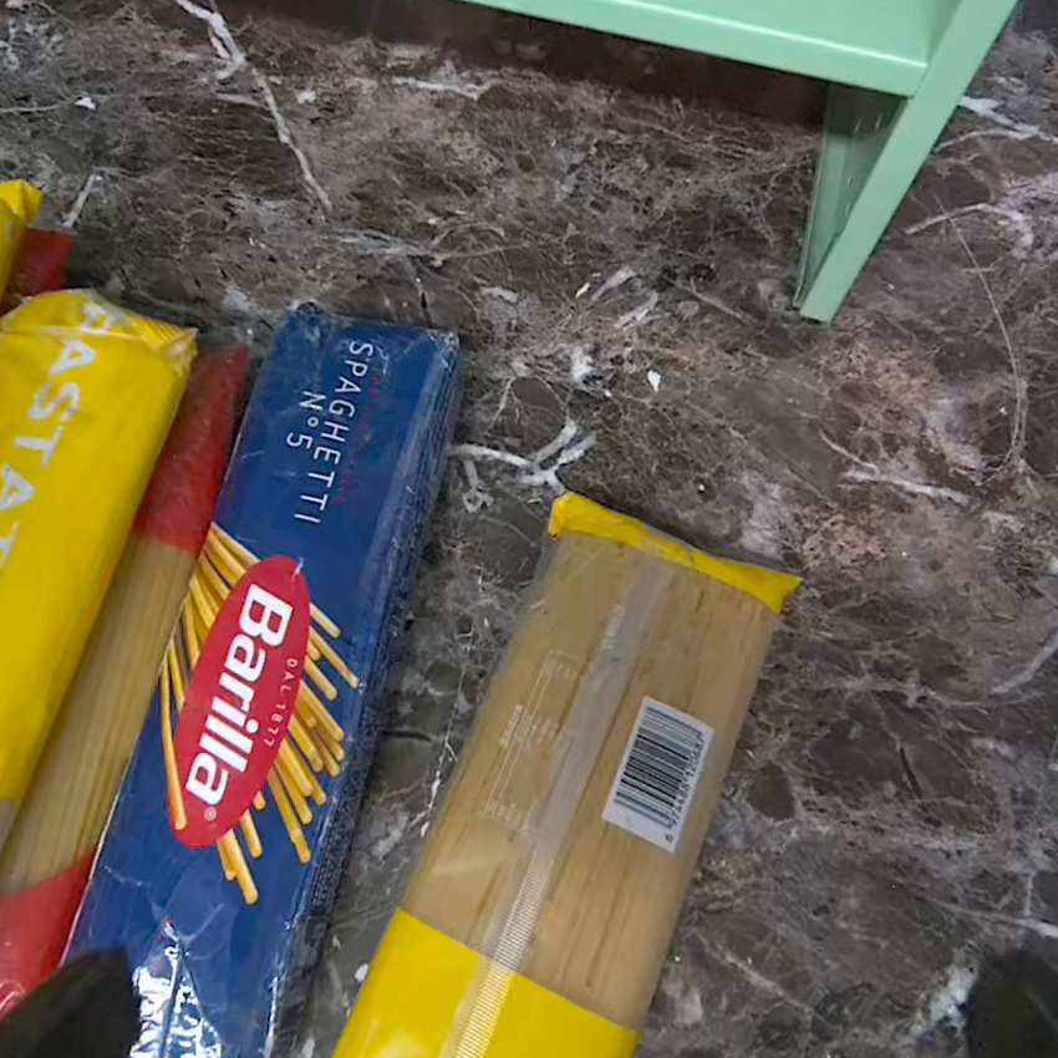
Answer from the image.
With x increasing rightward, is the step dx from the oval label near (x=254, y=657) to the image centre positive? Yes.
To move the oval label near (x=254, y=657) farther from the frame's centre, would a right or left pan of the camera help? Right.
